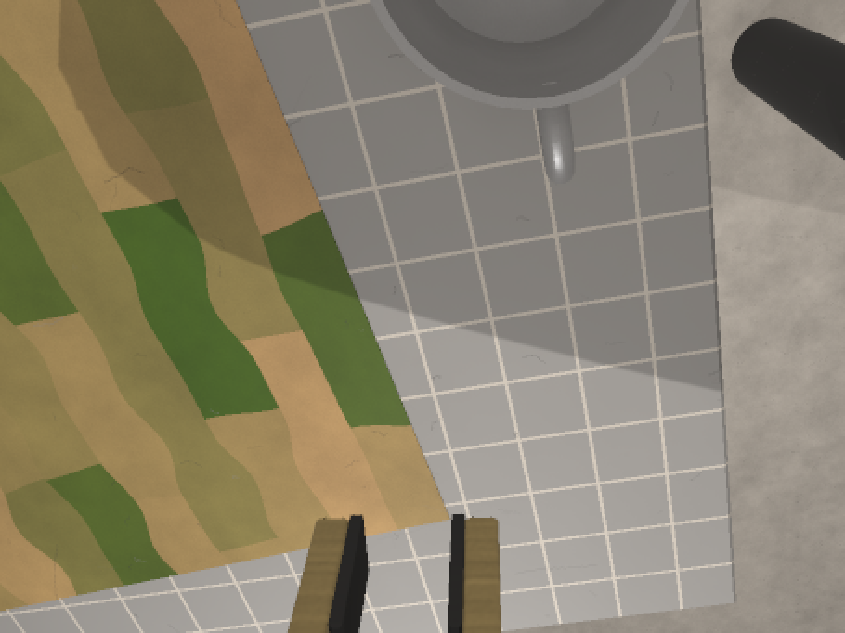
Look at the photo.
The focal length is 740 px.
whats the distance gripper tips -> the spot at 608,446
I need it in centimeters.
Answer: 30.0
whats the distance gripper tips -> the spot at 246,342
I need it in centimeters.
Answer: 28.1
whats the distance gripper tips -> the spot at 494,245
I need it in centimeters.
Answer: 24.2
